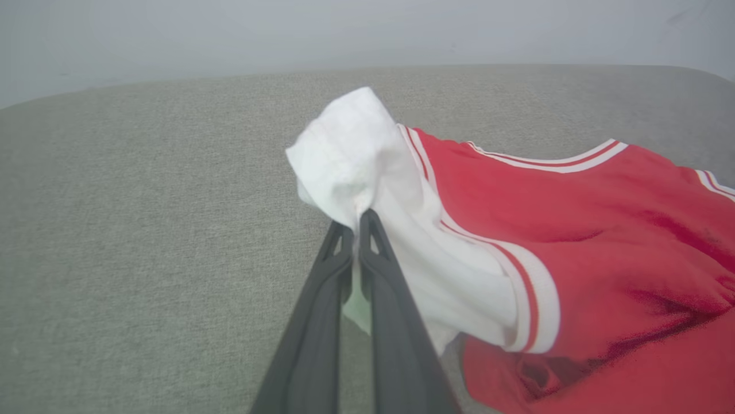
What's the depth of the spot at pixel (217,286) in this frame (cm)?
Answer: 16.9
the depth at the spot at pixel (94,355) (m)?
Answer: 0.145
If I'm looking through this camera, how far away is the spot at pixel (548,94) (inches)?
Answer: 12.4
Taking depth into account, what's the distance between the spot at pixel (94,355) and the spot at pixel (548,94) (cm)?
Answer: 44.7
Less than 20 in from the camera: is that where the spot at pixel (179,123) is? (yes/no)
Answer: Yes.
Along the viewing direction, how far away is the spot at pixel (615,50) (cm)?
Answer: 54.5
